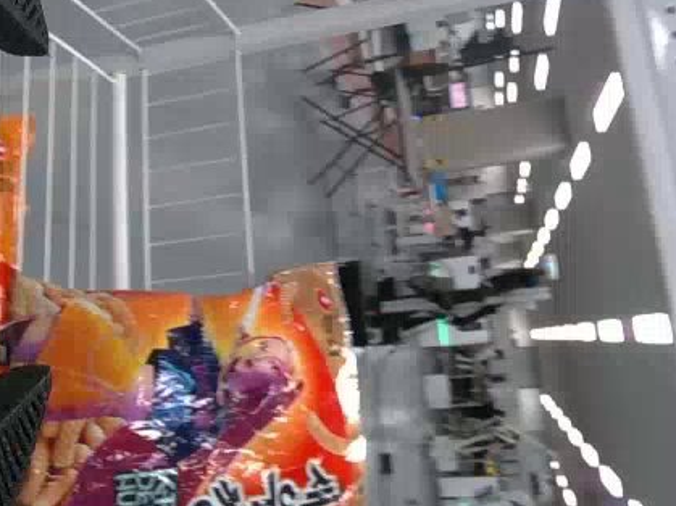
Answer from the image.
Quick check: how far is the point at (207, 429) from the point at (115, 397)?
0.051 m.

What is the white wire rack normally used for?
Holding or displaying items

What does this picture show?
It shows a glossy orange and purple package next to a white wire rack, with a cluttered, brightly lit indoor space blurred in the background.

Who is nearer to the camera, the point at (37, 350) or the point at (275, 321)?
The point at (37, 350).

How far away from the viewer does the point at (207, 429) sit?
0.335 m.

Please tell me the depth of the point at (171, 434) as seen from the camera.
0.327 m.

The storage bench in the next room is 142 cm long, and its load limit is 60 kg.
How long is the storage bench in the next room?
142 cm

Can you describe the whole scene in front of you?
A shiny, colorful package with cartoon artwork is close to the camera, beside a white wire rack and dark ridged gripper parts at the edge. The view is turned sideways, and behind it is a large, blurry indoor space with a grey floor, tables, assorted equipment and rows of bright ceiling lights.

